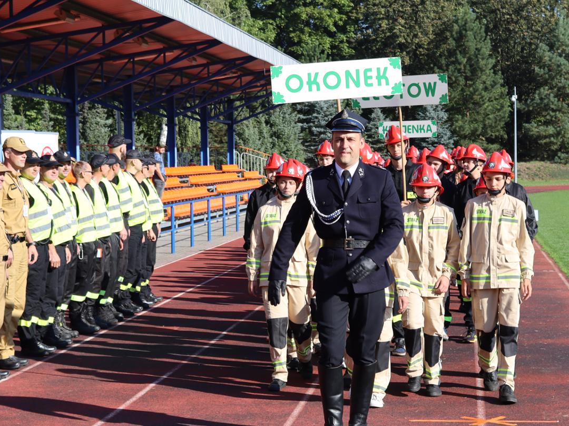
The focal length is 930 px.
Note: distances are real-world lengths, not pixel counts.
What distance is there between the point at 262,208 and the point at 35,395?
7.80 ft

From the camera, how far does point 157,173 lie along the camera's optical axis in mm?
16304

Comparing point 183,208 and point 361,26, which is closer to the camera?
point 183,208

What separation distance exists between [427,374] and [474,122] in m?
62.0

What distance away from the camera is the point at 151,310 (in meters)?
11.7

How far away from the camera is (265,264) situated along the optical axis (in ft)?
25.6

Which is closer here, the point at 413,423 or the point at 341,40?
the point at 413,423

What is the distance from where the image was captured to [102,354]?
8.97 meters

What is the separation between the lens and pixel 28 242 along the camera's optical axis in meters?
8.52

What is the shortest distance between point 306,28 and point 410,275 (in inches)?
2598

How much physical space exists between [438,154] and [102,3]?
34.8 ft

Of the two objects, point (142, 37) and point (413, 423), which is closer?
point (413, 423)

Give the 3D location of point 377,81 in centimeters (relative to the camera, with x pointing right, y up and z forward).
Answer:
(91, 129, 903)

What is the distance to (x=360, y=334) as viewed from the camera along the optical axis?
5623mm

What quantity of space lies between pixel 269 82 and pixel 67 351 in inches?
1099

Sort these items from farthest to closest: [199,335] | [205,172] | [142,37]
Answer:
[205,172] → [142,37] → [199,335]

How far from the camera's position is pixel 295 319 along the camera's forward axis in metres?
7.54

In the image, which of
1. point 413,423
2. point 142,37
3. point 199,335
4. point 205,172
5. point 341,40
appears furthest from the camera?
point 341,40

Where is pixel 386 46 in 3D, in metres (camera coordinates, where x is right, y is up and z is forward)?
(7.78, 12.67, 70.47)

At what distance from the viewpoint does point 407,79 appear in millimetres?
12708

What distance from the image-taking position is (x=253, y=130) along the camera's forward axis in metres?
49.8

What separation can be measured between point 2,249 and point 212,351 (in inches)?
93.4

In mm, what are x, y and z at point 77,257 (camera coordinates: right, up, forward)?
(-2172, -472, 9679)
